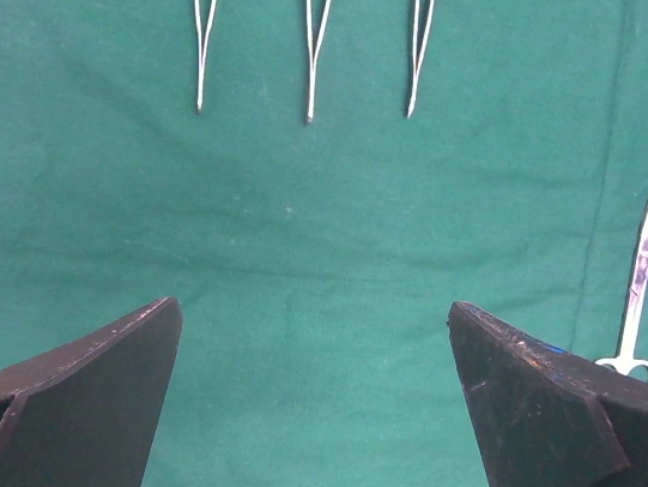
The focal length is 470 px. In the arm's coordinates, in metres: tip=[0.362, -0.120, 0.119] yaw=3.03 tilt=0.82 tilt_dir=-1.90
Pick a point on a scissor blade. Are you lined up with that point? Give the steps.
Scissor blade: at (642, 263)
Where the gripper would land, going straight down: (272, 275)
Offset right in the picture ≈ 0.228 m
Offset up in the picture ≈ 0.004 m
Picture right, in the arm's axes = (cos(yaw), sin(yaw)) = (cos(3.03), sin(3.03)) = (-0.994, 0.111)
Picture up, in the arm's axes = (-sin(yaw), cos(yaw)) = (-0.111, -0.994)
Move = offset right × picture right + offset up × picture up = 0.228 × (-0.994, 0.111) + 0.004 × (-0.111, -0.994) = (-0.227, 0.021) m
Target = tip + move = (0.362, -0.120) + (-0.227, 0.021) = (0.135, -0.099) m
Distance to move = √((-0.227)² + 0.021²) = 0.228 m
Lined up (within 0.02 m)? 0.228 ≥ 0.02, so no
